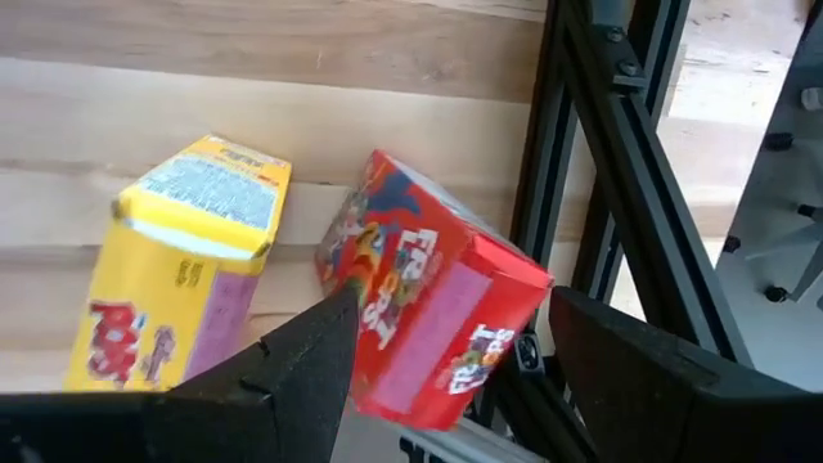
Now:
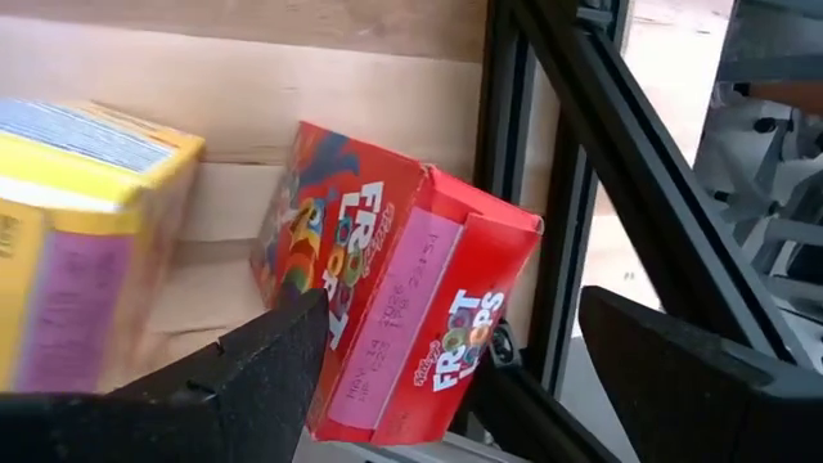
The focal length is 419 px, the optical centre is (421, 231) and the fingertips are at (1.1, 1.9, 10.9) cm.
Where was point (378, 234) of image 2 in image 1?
[427, 272]
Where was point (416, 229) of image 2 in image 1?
[455, 277]
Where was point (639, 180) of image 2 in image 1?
[648, 240]
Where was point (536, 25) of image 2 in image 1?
[578, 84]
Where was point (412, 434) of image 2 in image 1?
[430, 422]
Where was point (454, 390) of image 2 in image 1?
[465, 395]
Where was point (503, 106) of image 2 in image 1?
[546, 146]
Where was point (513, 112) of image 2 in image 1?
[554, 154]
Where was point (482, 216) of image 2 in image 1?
[505, 274]
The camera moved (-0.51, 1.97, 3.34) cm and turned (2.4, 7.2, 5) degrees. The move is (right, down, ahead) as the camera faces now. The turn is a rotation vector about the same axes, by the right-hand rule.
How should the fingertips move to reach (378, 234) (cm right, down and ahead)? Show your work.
Match in image 1: (427, 272)
Lens distortion: small
With the camera's turn undone = (427, 272) rotated by (-2.4, -7.2, -5) degrees = (378, 292)
Disparity in y = 292 − 234 = 58 px
Pixels from centre = 292 − 231 = 61 px
Depth = (focal length × move down − pixels from centre × move ahead) ÷ disparity = (419 × 1.97 − 61 × 3.34) ÷ 58 = (825.43 − 203.74) ÷ 58 = 621.69 ÷ 58 = 10.7 cm
Right of the camera = (x − centre x) × depth ÷ focal length = (378 − 421) × 10.7 ÷ 419 = -1.1 cm
Down from the camera = (y − centre y) × depth ÷ focal length = (234 − 231) × 10.7 ÷ 419 = 0.1 cm
From the fingertips = (right, down, depth) − fingertips = (-1.1, 0.1, 10.7) − (1.1, 1.9, 10.9) = (-2.2, -1.8, -0.2) cm
If I closed now, would that point be between the fingertips? maybe
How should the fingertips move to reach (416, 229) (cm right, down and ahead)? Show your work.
Match in image 1: (455, 277)
Lens distortion: small
With the camera's turn undone = (455, 277) rotated by (-2.4, -7.2, -5) degrees = (407, 294)
Disparity in y = 294 − 229 = 65 px
Pixels from centre = 294 − 231 = 63 px
Depth = (focal length × move down − pixels from centre × move ahead) ÷ disparity = (419 × 1.97 − 63 × 3.34) ÷ 65 = (825.43 − 210.42) ÷ 65 = 615.01 ÷ 65 = 9.5 cm
Right of the camera = (x − centre x) × depth ÷ focal length = (416 − 421) × 9.5 ÷ 419 = -0.1 cm
Down from the camera = (y − centre y) × depth ÷ focal length = (229 − 231) × 9.5 ÷ 419 = 0.0 cm
From the fingertips = (right, down, depth) − fingertips = (-0.1, 0.0, 9.5) − (1.1, 1.9, 10.9) = (-1.2, -1.9, -1.4) cm
If I closed now, would that point be between the fingertips? no
